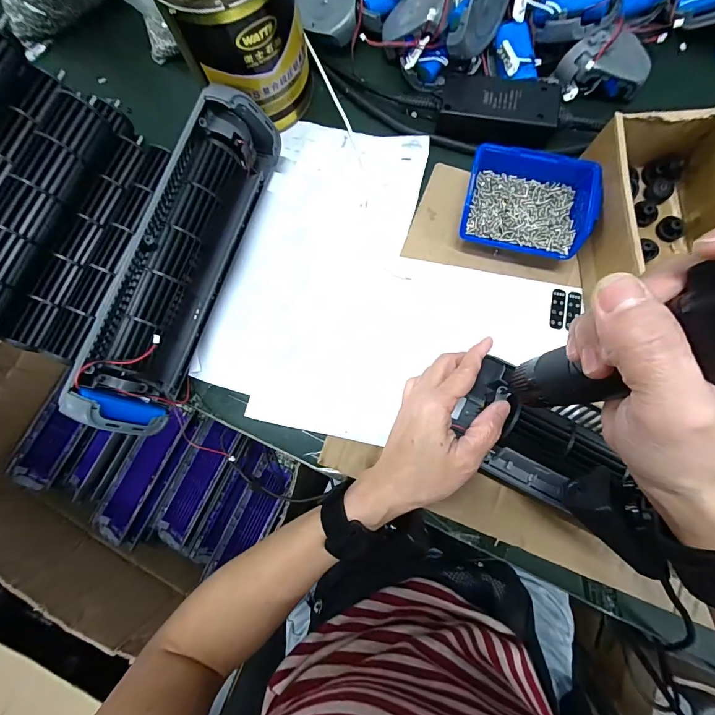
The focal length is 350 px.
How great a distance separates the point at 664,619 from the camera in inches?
11.52

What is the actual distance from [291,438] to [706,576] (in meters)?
0.287

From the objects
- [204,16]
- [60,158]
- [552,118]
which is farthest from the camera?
[552,118]

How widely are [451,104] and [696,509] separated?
37.7 centimetres

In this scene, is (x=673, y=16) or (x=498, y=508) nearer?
(x=498, y=508)

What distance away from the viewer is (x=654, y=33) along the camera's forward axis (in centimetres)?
37.9

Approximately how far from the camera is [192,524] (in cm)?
64.5

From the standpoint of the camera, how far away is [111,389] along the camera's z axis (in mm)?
300

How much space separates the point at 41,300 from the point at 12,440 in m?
0.491

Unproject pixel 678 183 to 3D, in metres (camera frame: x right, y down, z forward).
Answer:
(0.311, -0.168, 0.348)

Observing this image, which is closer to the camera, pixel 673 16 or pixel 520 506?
pixel 520 506

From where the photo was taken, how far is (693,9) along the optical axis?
36.4cm

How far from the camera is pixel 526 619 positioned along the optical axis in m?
0.393

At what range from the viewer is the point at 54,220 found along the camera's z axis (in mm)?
319

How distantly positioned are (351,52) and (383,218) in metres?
0.192

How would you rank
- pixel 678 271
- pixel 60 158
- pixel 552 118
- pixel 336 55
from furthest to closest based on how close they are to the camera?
pixel 336 55 → pixel 552 118 → pixel 60 158 → pixel 678 271

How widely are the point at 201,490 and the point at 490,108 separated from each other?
71.1 centimetres

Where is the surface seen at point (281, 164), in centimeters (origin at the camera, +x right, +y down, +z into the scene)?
(-8.0, -20.4, 37.7)

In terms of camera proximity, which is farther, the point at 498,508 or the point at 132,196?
the point at 132,196

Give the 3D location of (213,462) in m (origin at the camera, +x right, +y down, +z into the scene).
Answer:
(-0.266, 0.196, 0.653)

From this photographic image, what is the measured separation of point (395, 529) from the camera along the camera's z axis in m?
0.288

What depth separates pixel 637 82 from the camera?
1.168ft

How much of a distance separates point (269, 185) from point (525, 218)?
0.258 m
